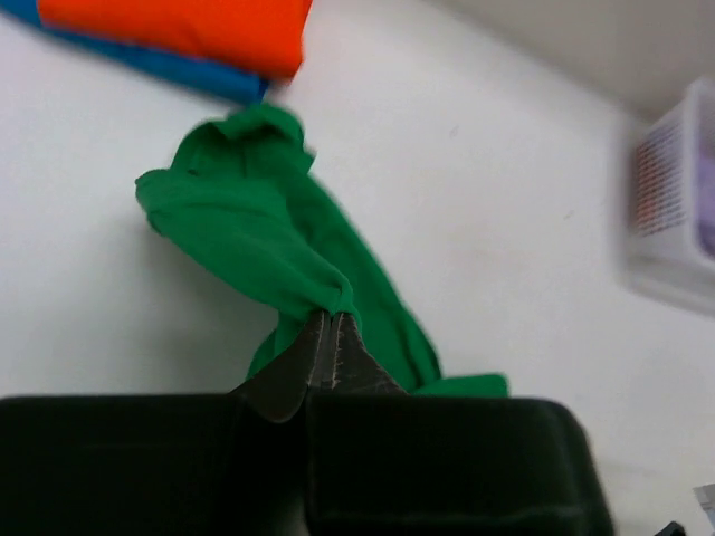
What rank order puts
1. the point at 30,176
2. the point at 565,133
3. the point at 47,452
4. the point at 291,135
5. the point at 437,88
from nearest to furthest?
the point at 47,452
the point at 291,135
the point at 30,176
the point at 437,88
the point at 565,133

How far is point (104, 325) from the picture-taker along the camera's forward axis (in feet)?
1.23

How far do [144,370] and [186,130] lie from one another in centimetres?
22.8

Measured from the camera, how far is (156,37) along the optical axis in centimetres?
38.6

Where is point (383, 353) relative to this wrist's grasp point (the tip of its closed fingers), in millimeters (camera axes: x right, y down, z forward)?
(42, 70, 320)

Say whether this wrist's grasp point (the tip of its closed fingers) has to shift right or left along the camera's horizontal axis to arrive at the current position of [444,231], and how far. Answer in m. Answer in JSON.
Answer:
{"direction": "right", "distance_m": 0.118}

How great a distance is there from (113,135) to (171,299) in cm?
16.0

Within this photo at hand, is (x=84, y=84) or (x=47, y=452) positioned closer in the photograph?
(x=47, y=452)

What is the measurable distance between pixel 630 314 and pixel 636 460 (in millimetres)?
199

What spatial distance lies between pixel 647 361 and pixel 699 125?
0.36 meters

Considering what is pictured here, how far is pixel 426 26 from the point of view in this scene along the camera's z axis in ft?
1.83

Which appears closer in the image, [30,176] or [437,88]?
[30,176]

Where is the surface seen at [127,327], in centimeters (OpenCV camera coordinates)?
(-19.4, 4.9, 38.2)

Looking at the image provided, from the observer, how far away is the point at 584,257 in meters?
0.60

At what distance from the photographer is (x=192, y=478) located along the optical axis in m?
0.03

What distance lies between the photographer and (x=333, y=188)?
0.47m

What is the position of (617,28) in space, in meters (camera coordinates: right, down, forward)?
(0.353, -0.321, 0.570)

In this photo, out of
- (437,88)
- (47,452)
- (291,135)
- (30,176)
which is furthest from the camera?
(437,88)

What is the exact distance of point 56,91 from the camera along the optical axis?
0.39 meters

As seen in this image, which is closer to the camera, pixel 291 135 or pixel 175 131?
pixel 291 135

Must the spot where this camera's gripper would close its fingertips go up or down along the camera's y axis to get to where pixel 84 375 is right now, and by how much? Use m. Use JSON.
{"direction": "down", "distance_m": 0.070}

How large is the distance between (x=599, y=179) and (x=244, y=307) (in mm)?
543

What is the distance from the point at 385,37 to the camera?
0.53 meters

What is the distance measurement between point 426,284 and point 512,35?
0.39 m

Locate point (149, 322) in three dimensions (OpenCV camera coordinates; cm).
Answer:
(-17.8, 4.5, 38.9)

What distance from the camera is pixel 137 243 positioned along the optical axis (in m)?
0.39

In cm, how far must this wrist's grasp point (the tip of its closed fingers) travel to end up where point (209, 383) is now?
29.3
